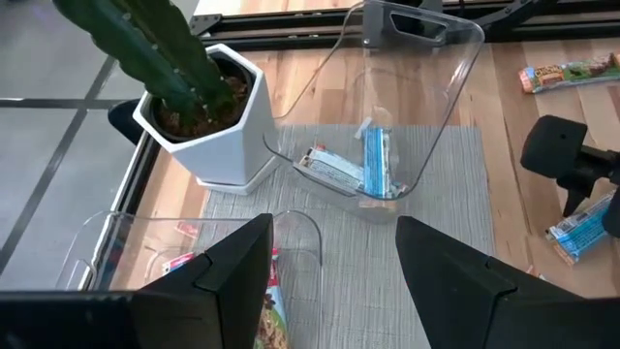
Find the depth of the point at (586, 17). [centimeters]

About 46.1 cm.

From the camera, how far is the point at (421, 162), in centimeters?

About 41.2 cm.

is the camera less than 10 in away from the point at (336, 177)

No.

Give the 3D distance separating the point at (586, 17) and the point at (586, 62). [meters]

About 0.086 m.

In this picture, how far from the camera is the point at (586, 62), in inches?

About 17.0 in.

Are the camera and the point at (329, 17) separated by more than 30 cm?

Yes.

